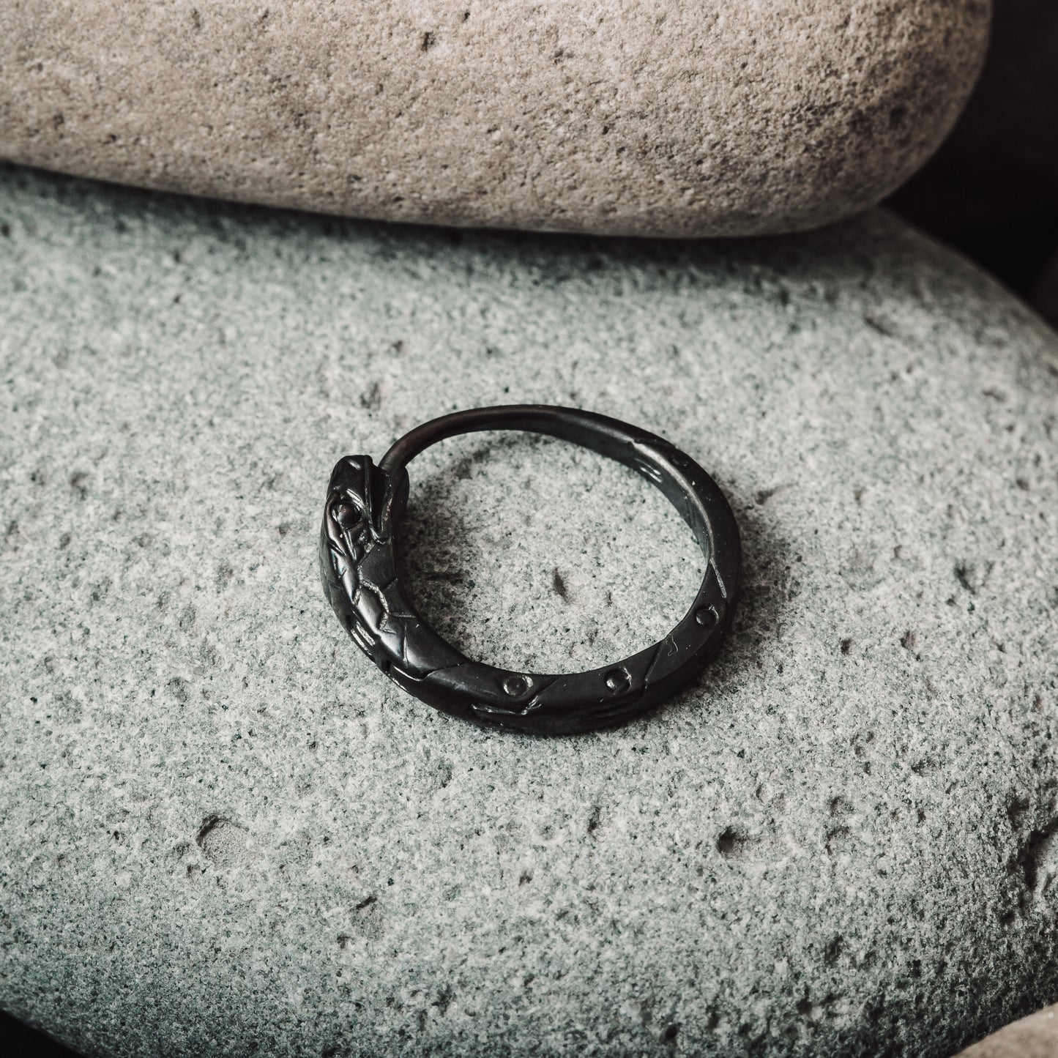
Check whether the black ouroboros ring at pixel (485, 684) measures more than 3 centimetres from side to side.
no
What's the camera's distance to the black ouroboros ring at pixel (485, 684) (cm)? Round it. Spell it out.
five centimetres
